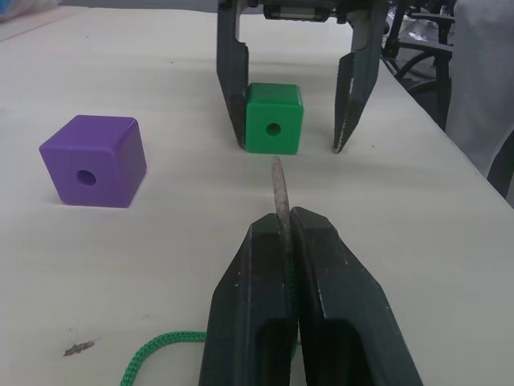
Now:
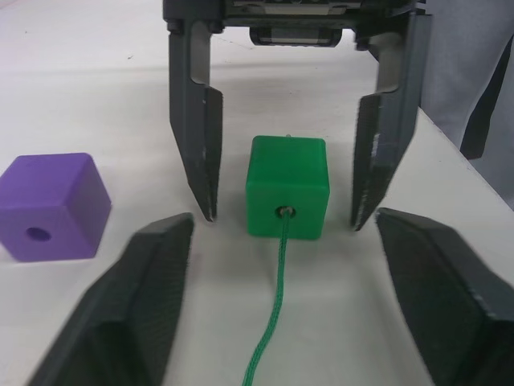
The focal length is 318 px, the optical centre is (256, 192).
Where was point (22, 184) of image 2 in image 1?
[79, 133]
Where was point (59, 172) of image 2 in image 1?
[110, 128]
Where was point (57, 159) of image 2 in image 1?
[109, 119]
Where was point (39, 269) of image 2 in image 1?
[80, 212]
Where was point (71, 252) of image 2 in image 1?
[110, 199]
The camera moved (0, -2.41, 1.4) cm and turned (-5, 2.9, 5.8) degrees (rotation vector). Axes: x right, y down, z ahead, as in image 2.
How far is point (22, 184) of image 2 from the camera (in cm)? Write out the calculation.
Match in image 1: (79, 133)
Lens distortion: small
Without the rotation = (79, 133) rotated by (5, -2.9, -5.8) degrees = (47, 122)
Disparity in y = 122 − 184 = -62 px
Pixels from centre = 122 − 192 = -70 px
Depth = (focal length × move down − pixels from centre × move ahead) ÷ disparity = (318 × (-2.41) − (-70) × 1.4) ÷ (-62) = (-766.38 − (-98)) ÷ (-62) = -668.38 ÷ (-62) = 10.8 cm
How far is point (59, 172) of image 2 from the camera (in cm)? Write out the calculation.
Match in image 1: (110, 128)
Lens distortion: small
Without the rotation = (110, 128) rotated by (5, -2.9, -5.8) degrees = (79, 113)
Disparity in y = 113 − 172 = -59 px
Pixels from centre = 113 − 192 = -79 px
Depth = (focal length × move down − pixels from centre × move ahead) ÷ disparity = (318 × (-2.41) − (-79) × 1.4) ÷ (-59) = (-766.38 − (-110.6)) ÷ (-59) = -655.78 ÷ (-59) = 11.1 cm
